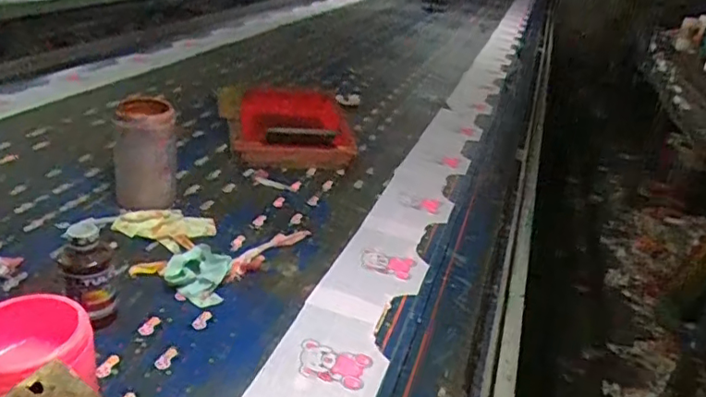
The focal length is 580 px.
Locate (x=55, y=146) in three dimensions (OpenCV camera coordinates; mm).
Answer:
(-614, -108, 1199)

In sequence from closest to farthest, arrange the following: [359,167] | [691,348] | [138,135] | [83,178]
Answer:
1. [138,135]
2. [83,178]
3. [359,167]
4. [691,348]

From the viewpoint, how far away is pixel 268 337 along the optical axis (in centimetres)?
73.3

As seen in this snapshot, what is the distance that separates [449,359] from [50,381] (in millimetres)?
571

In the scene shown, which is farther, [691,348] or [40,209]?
[691,348]

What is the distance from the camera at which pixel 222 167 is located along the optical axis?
1.168 metres

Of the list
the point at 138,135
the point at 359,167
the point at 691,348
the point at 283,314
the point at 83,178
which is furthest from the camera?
the point at 691,348

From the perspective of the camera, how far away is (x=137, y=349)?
69.3 cm

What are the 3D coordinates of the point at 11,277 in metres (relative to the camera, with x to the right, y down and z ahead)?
(-0.461, 0.107, 0.784)

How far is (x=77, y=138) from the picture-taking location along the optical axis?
1.231 meters

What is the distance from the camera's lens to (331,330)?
2.480 ft

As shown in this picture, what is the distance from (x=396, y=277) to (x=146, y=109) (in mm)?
510

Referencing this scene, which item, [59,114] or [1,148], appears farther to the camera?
[59,114]

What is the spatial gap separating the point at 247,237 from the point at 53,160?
1.448ft

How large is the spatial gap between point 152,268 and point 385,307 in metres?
0.333

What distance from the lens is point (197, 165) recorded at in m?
1.163

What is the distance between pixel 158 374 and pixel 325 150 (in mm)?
662

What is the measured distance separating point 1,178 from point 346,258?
0.630 meters

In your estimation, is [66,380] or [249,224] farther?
[249,224]

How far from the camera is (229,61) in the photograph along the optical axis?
6.738ft

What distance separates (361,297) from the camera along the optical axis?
2.774 ft

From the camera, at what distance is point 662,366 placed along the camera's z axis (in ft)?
7.456

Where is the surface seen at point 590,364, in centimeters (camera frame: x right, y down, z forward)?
(93.7, 65.3, 228.4)
